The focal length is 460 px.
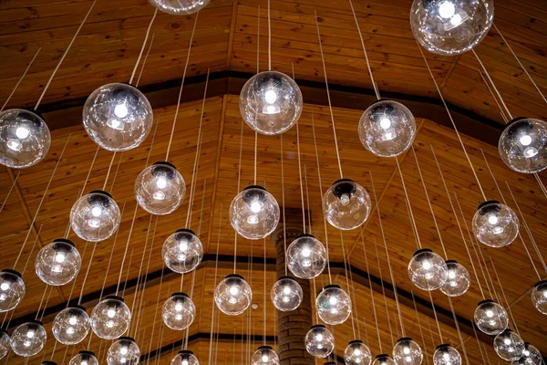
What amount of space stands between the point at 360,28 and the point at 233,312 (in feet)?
10.0

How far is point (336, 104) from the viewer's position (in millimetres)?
5258

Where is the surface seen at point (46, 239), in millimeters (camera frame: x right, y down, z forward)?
(-3059, 766, 6168)

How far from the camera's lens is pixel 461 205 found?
649cm

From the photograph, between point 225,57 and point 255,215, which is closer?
point 255,215

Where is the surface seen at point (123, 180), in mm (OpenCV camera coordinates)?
(-1995, -30, 6102)

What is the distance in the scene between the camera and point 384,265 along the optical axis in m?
8.42

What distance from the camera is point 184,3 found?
7.04 feet

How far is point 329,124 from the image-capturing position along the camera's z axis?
598cm

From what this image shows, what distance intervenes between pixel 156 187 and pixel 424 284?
97.8 inches

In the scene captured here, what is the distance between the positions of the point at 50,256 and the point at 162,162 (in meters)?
1.26

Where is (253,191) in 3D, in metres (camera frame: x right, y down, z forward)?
(-0.14, 0.06, 3.21)

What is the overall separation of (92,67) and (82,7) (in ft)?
2.17

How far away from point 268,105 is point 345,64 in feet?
8.91

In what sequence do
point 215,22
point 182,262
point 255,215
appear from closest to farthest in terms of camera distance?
point 255,215 → point 182,262 → point 215,22

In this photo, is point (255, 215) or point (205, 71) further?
point (205, 71)

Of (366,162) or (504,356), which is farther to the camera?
(366,162)

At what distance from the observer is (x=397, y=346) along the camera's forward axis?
16.8 ft

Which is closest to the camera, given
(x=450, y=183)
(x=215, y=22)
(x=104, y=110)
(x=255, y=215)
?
(x=104, y=110)

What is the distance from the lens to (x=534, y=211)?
5.95 m

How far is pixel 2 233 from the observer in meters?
5.77

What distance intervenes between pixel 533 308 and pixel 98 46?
7.37m

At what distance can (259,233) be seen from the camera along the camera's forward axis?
3.15m
